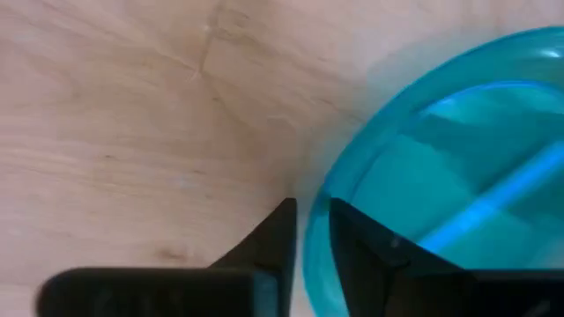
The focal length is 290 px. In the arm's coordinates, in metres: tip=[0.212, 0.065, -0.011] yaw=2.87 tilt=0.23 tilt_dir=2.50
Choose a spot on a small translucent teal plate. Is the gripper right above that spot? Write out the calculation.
Small translucent teal plate: pixel (449, 167)
Going straight down, the gripper lands at: (310, 207)
Gap right in the picture ~ 0.058 m
Gap up in the picture ~ 0.012 m
Picture right, in the arm's axes = (cos(yaw), sin(yaw)) = (cos(2.87), sin(2.87)) = (-0.963, 0.268)
Picture up, in the arm's axes = (-sin(yaw), cos(yaw)) = (-0.268, -0.963)
Move = gap right * picture right + gap up * picture up = 0.058 * (-0.963, 0.268) + 0.012 * (-0.268, -0.963) = (-0.059, 0.004) m
Goal = tip + move = (0.212, 0.065) + (-0.059, 0.004) = (0.153, 0.069) m
Length of the move = sqrt((-0.059)**2 + 0.004**2) = 0.059 m
Lined up (within 0.02 m)? 0.059 >= 0.02, so no
